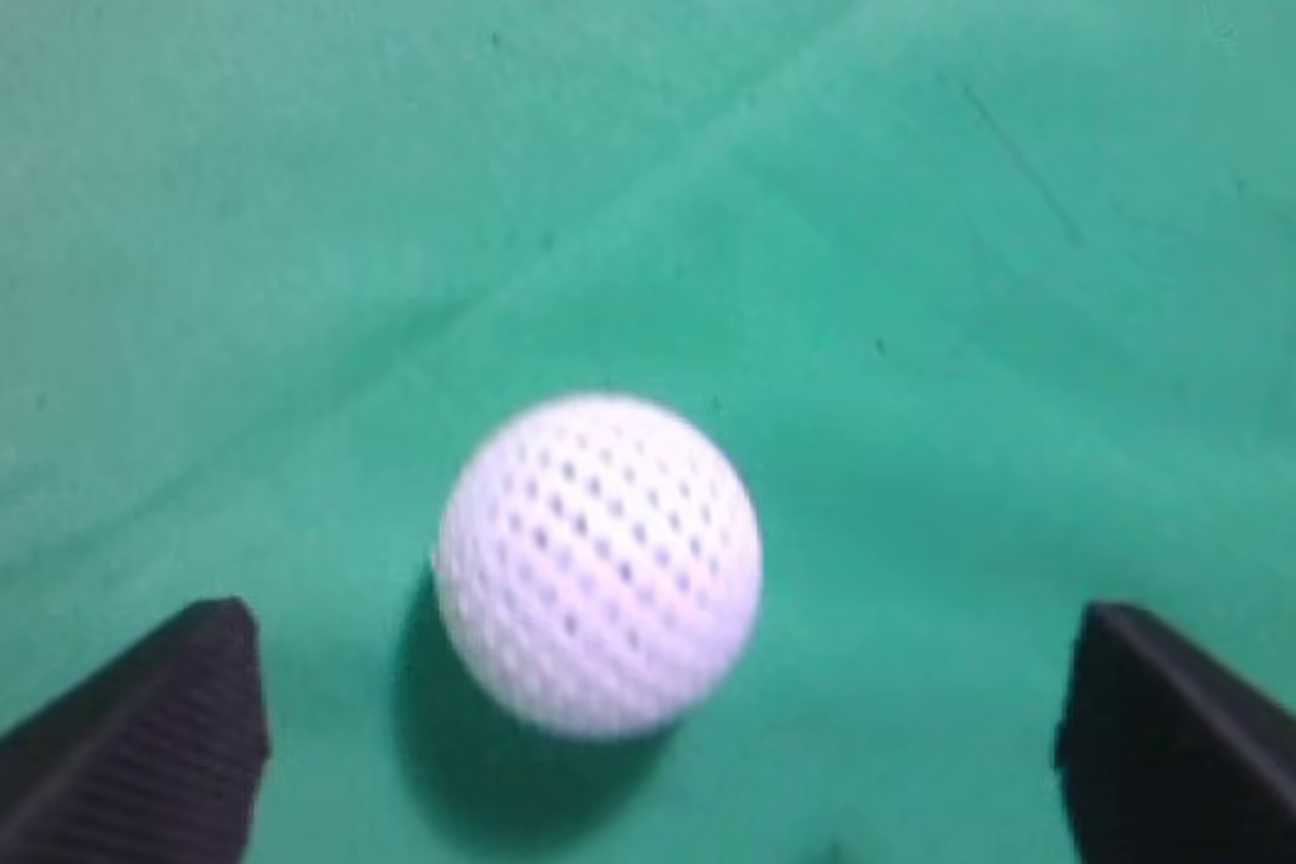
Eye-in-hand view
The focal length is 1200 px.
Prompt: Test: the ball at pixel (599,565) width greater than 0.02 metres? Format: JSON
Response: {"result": true}

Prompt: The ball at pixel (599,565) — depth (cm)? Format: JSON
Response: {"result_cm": 12.9}

